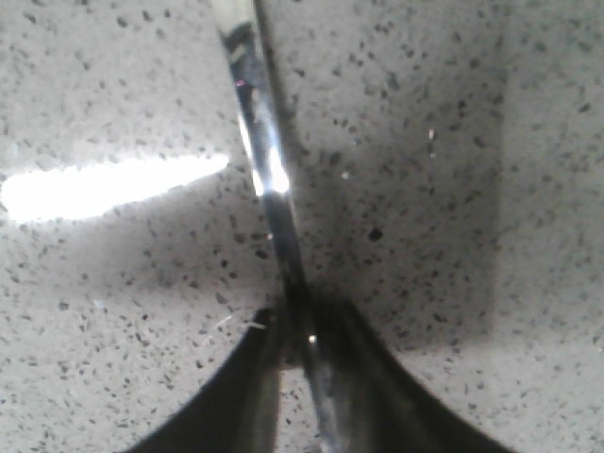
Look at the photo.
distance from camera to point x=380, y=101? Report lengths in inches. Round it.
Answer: 4 in
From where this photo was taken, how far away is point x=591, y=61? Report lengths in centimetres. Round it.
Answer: 11 cm
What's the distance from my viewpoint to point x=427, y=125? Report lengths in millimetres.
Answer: 109 mm
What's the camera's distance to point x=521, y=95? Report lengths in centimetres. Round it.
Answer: 11 cm
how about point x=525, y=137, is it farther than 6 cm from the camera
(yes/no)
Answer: yes
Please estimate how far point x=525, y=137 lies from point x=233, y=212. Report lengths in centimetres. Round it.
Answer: 7 cm
